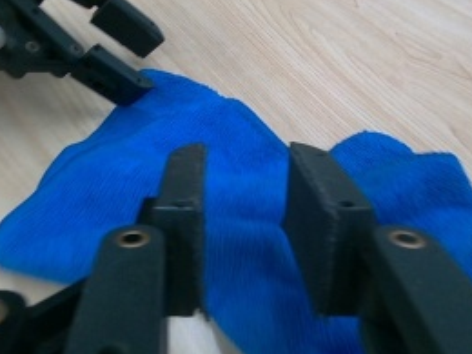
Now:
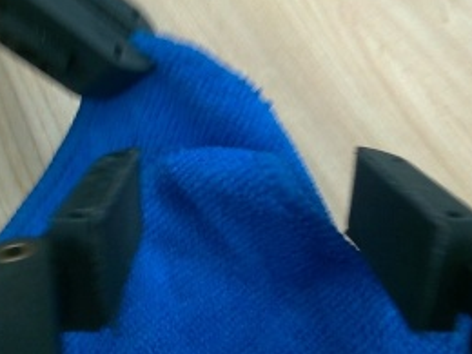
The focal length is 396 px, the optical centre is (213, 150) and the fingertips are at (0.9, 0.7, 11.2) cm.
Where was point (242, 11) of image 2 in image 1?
[211, 17]
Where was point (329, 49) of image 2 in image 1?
[273, 33]
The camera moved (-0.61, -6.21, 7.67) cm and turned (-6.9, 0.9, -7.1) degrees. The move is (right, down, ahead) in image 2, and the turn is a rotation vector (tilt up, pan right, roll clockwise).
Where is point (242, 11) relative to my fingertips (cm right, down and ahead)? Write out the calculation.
In image 1: (211, 17)
Lens distortion: small
Without the rotation = (211, 17) rotated by (6.9, -0.9, 7.1) degrees = (225, -38)
Disparity in y = -38 − 11 = -49 px
Pixels from centre = -38 − 150 = -188 px
Depth = (focal length × move down − pixels from centre × move ahead) / disparity = (396 × (-6.21) − (-188) × 7.67) / (-49) = (-2459.16 − (-1441.96)) / (-49) = -1017.2 / (-49) = 20.8 cm
Right of the camera = (x − centre x) × depth / focal length = (242 − 213) × 20.8 / 396 = 1.5 cm
Down from the camera = (y − centre y) × depth / focal length = (11 − 150) × 20.8 / 396 = -7.3 cm
Offset = (right, down, depth) − fingertips = (1.5, -7.3, 20.8) − (0.9, 0.7, 11.2) = (0.6, -8.0, 9.6) cm
If I closed now, would that point be between the fingertips? no
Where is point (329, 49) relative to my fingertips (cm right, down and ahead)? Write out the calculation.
In image 1: (273, 33)
Lens distortion: small
Without the rotation = (273, 33) rotated by (6.9, -0.9, 7.1) degrees = (287, -12)
Disparity in y = -12 − 49 = -61 px
Pixels from centre = -12 − 150 = -162 px
Depth = (focal length × move down − pixels from centre × move ahead) / disparity = (396 × (-6.21) − (-162) × 7.67) / (-61) = (-2459.16 − (-1242.54)) / (-61) = -1216.62 / (-61) = 19.9 cm
Right of the camera = (x − centre x) × depth / focal length = (329 − 213) × 19.9 / 396 = 5.8 cm
Down from the camera = (y − centre y) × depth / focal length = (49 − 150) × 19.9 / 396 = -5.1 cm
Offset = (right, down, depth) − fingertips = (5.8, -5.1, 19.9) − (0.9, 0.7, 11.2) = (4.9, -5.8, 8.7) cm
If I closed now, would that point be between the fingertips? no
